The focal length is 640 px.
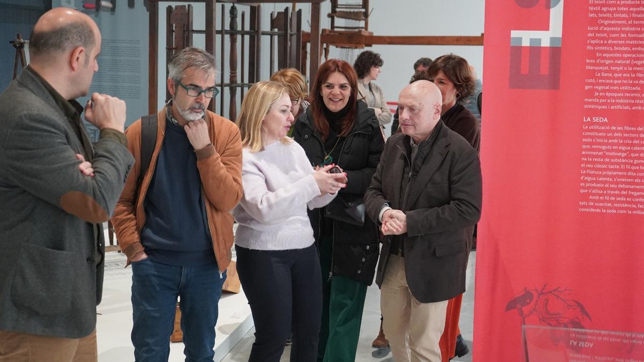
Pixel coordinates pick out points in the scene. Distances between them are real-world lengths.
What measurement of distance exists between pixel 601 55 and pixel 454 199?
3.09ft

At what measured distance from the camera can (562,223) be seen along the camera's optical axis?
3000mm

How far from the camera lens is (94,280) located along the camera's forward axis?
1.89m

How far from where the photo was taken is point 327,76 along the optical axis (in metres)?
3.29

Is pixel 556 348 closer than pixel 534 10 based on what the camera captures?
Yes

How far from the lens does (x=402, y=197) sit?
2887 millimetres

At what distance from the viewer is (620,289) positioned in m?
2.98

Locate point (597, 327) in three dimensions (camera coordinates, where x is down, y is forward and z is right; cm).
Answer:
(69, 303, 129)

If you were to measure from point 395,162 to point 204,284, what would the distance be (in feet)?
3.34

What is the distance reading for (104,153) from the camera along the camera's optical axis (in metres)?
1.79

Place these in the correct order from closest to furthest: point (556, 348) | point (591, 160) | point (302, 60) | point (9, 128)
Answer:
point (9, 128) → point (556, 348) → point (591, 160) → point (302, 60)

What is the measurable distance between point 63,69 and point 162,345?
1.25 m

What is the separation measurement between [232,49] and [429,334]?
10.7ft

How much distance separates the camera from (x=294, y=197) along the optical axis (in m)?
2.59

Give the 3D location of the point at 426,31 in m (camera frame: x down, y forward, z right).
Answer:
(-2.30, 9.91, 1.61)

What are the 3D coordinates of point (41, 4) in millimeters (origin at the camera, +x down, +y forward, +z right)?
(-1383, 5047, -2197)

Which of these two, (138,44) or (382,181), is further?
(138,44)

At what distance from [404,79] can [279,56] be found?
193 inches

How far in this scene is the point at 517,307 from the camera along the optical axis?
122 inches

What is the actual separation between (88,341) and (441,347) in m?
2.09

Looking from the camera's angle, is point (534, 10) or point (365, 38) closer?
point (534, 10)

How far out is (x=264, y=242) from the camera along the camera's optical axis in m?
2.66

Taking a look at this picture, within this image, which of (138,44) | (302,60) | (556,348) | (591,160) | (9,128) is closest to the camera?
(9,128)
